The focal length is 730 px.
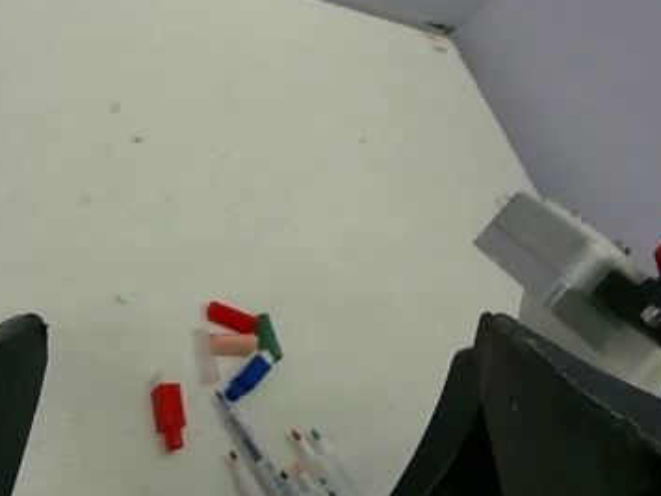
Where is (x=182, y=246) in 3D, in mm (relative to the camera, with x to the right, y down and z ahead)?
(-95, -2, 463)

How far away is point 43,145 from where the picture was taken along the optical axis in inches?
16.94

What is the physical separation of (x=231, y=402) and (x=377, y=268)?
200 millimetres

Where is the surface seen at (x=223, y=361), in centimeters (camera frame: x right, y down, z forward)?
(-6.5, 6.8, 43.9)

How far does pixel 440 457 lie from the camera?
24.9cm

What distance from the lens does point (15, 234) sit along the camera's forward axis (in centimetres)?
38.8

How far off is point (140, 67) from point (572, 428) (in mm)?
482

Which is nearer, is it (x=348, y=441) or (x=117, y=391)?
(x=117, y=391)

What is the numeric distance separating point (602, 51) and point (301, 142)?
1.485 ft

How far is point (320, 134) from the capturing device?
63.0 cm

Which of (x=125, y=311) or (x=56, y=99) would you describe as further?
(x=56, y=99)

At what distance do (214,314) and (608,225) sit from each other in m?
0.58

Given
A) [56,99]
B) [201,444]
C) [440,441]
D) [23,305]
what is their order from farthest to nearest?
[56,99] > [201,444] > [23,305] > [440,441]

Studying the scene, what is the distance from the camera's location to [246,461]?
0.41 m

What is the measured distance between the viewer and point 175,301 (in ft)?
1.44

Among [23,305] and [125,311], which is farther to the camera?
[125,311]

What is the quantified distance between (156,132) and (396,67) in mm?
372

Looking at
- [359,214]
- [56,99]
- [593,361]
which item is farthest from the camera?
[359,214]

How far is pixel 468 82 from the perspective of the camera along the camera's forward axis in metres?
0.91

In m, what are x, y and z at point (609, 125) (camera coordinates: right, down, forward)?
(0.329, -0.145, 0.852)

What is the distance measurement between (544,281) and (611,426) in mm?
116

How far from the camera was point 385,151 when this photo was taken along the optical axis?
68.7cm

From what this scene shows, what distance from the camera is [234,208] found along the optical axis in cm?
51.2
